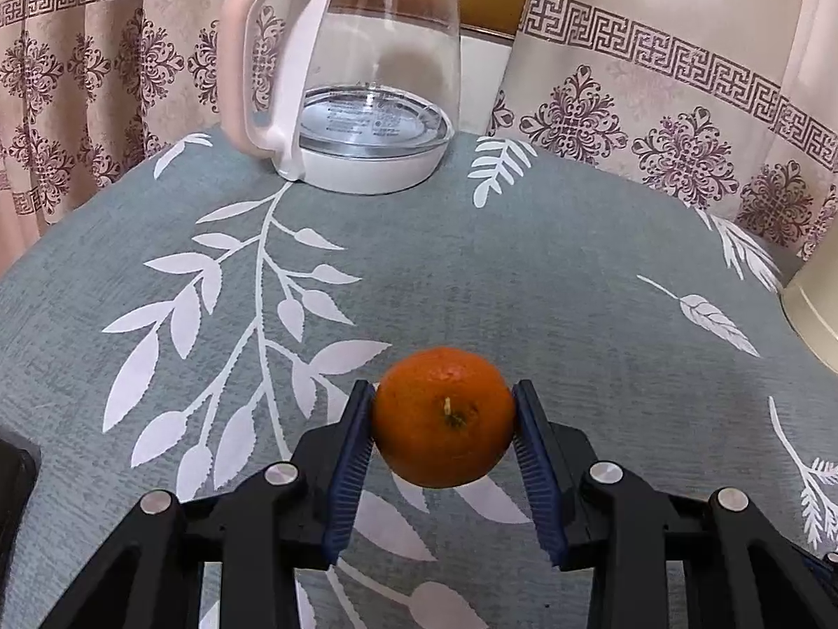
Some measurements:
Input: the depth at the mandarin at (442, 415) in cm?
Output: Somewhere near 10.0 cm.
Input: Give your best guess for how wide the mandarin at (442, 415) is. I need it in cm.
Output: My estimate is 3.7 cm.
